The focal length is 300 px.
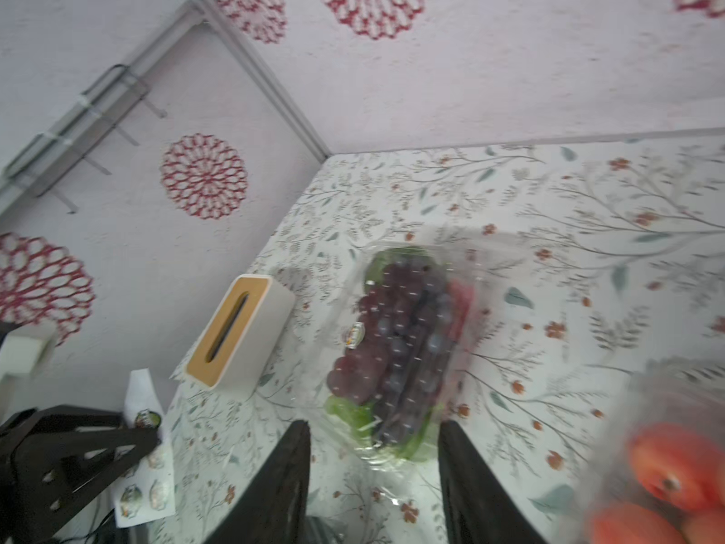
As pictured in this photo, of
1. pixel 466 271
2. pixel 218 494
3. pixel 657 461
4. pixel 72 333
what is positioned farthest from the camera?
pixel 72 333

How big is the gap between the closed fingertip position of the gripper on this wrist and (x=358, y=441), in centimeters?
22.5

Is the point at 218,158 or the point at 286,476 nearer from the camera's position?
the point at 286,476

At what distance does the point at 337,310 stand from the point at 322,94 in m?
0.447

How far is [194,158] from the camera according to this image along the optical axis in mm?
668

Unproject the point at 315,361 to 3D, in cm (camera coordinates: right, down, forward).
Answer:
(-6.6, 11.8, 43.8)

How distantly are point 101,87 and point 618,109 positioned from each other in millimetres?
788

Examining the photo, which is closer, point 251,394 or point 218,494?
point 218,494

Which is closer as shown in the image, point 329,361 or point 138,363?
point 329,361

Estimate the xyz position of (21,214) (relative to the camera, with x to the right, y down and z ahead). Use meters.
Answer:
(-0.567, -0.089, 0.527)

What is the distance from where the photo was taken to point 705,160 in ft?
0.907

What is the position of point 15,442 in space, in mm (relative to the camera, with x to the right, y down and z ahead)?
(-234, 107, 217)

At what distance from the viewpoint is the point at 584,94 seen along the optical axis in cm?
36.0

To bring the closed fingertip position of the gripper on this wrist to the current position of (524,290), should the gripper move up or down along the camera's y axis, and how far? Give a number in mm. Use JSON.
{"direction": "up", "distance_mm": 31}

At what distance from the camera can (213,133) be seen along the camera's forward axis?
67.9cm

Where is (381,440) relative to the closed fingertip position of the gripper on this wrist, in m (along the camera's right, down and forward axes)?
(0.013, 0.089, 0.175)

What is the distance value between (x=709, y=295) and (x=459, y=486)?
29.4 centimetres

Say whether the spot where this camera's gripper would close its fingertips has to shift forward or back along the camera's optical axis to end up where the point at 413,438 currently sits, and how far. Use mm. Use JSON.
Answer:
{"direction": "forward", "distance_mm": 160}

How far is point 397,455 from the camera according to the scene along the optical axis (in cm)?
26.4

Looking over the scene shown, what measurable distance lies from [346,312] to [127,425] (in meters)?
0.266

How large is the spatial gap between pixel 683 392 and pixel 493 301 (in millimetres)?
155

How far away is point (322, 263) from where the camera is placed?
55.4cm

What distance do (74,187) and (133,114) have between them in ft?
0.527

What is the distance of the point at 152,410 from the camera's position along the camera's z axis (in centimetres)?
25.7

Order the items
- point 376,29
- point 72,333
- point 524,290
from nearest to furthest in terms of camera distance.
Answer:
point 524,290 < point 376,29 < point 72,333

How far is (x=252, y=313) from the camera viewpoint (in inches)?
19.16

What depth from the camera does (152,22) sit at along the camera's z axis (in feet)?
1.889
